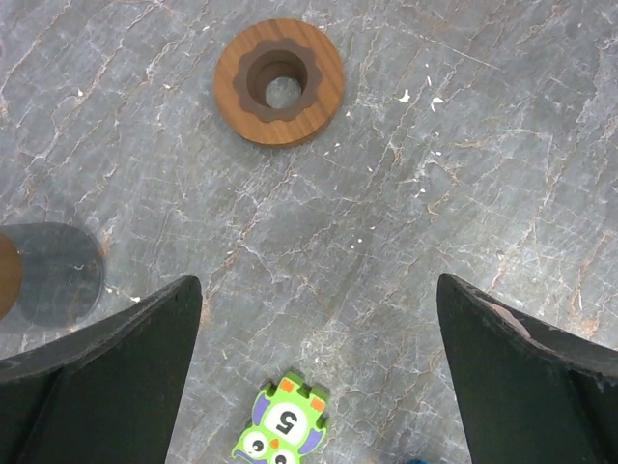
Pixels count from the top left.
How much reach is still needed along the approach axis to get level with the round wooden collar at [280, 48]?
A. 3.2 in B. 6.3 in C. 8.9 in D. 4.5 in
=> C. 8.9 in
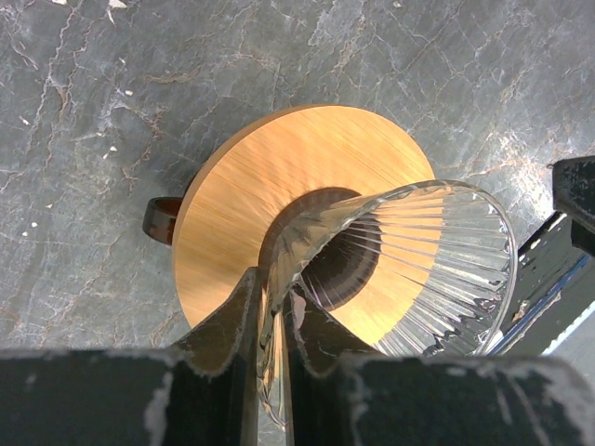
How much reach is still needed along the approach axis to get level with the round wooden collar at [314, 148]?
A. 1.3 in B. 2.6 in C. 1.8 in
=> A. 1.3 in
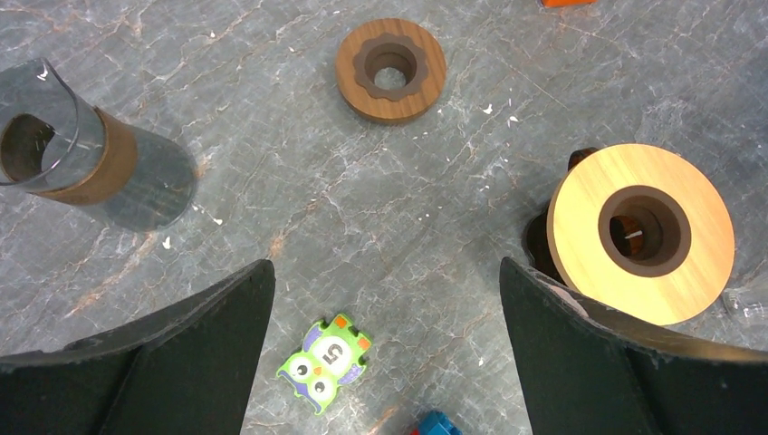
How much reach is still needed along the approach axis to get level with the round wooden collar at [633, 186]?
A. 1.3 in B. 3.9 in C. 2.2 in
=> B. 3.9 in
